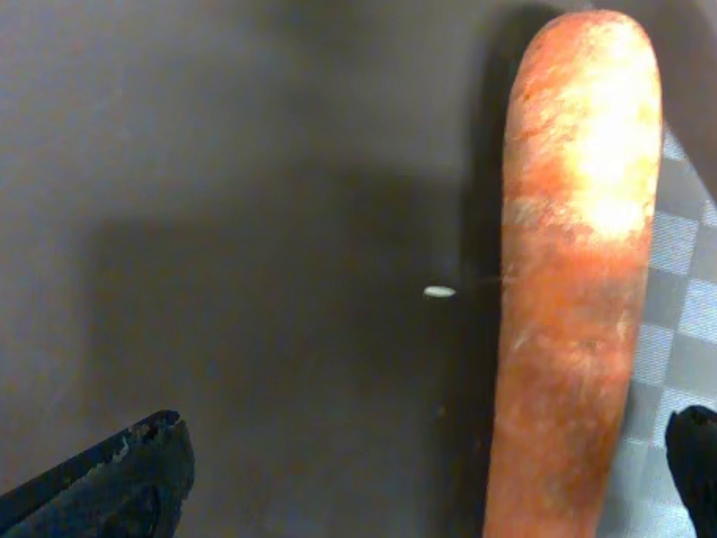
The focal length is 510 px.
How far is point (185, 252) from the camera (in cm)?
11.1
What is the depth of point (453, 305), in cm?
11.1
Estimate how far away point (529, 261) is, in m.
0.088
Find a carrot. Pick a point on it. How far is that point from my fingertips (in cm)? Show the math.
Where the fingertips would meet: pixel (421, 437), depth ≈ 9.5 cm
Carrot: pixel (584, 116), depth ≈ 8.4 cm
Forward = object depth - fingertip depth = 8.4 - 9.5 = -1.1 cm
Right of the fingertips ≈ 2.7 cm
Down from the fingertips ≈ -5.7 cm
Distance = sqrt(forward^2 + right^2 + down^2) = sqrt((-1.1)^2 + 2.7^2 + (-5.7)^2) = 6.4 cm
